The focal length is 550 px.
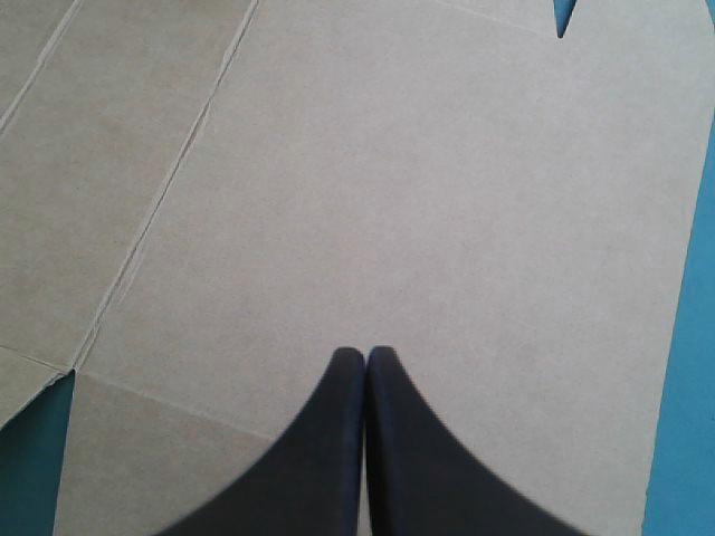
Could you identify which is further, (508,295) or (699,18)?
(699,18)

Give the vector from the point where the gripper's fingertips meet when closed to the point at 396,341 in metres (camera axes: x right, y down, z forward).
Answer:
(0.019, 0.019, 0.164)

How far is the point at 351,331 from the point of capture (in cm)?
28.6

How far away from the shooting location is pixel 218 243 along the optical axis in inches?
11.58

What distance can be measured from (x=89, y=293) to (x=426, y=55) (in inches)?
9.21

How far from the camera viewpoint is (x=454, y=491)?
6.8 cm

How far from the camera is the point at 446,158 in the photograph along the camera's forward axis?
32.0cm

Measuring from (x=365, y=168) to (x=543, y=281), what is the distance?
0.383 feet

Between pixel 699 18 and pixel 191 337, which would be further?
pixel 699 18

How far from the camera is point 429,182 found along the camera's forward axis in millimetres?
315

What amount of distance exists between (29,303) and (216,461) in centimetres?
12.2

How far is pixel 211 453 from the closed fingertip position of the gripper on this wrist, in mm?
172

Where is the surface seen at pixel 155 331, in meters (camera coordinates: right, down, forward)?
(-0.101, 0.045, 0.278)

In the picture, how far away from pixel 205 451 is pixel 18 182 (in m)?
0.172

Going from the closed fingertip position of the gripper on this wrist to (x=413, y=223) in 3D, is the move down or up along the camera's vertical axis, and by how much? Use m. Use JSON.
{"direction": "up", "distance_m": 0.042}

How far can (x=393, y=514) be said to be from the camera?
63mm

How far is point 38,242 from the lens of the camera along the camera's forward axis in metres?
0.286

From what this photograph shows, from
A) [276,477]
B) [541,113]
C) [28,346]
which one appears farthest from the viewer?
[541,113]

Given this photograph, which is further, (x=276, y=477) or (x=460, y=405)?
(x=460, y=405)

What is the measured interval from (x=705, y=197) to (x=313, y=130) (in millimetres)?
232

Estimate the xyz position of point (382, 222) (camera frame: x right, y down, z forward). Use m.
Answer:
(0.014, -0.011, 0.305)

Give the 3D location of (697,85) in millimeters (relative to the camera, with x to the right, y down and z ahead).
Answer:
(213, -98, 347)

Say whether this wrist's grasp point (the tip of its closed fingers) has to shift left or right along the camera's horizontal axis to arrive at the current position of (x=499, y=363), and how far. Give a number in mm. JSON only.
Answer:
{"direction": "right", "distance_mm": 73}

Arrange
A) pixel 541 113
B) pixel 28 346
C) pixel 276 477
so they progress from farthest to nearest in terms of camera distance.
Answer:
1. pixel 541 113
2. pixel 28 346
3. pixel 276 477

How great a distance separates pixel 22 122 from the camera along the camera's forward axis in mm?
304

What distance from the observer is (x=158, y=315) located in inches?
11.04

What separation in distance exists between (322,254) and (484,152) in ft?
0.372
